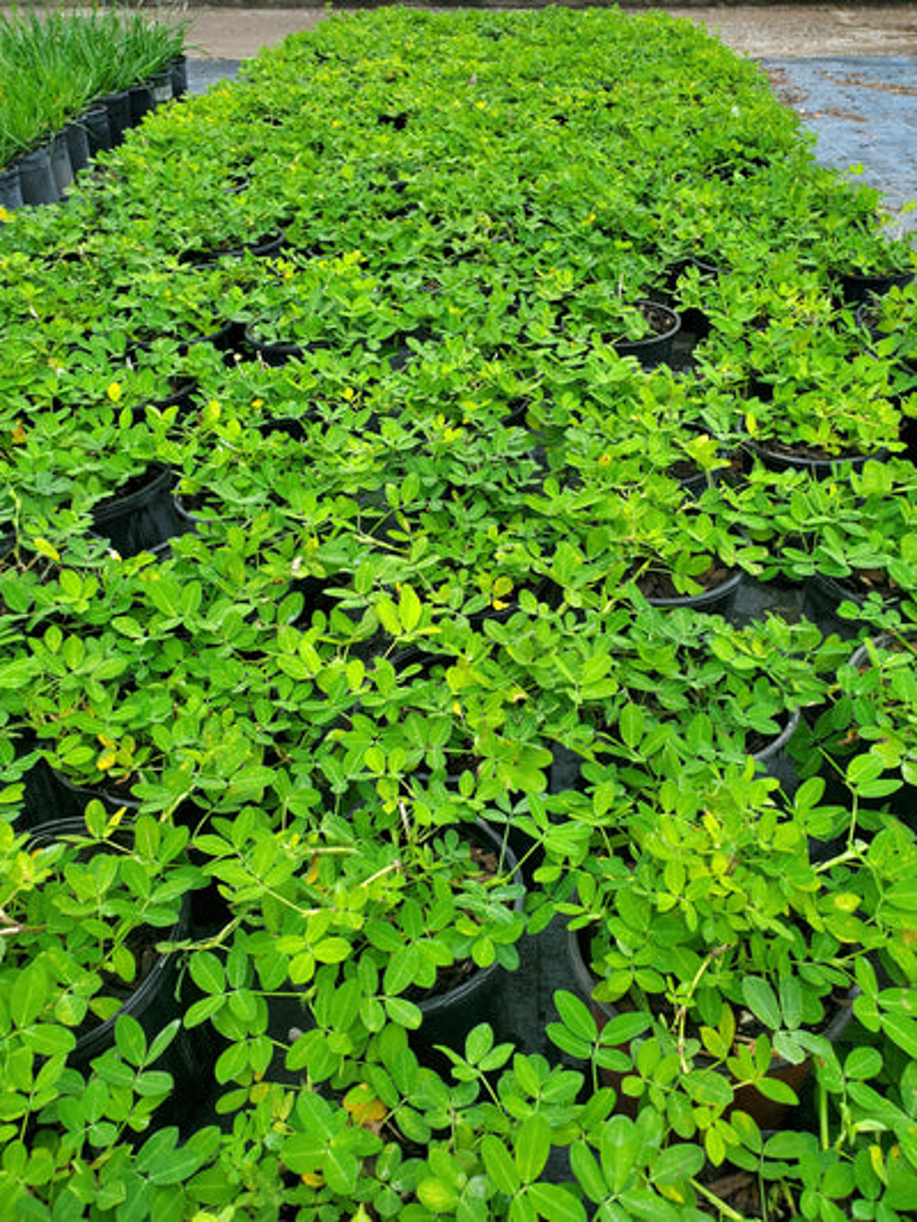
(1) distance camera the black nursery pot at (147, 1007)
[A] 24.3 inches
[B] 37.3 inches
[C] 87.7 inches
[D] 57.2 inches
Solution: A
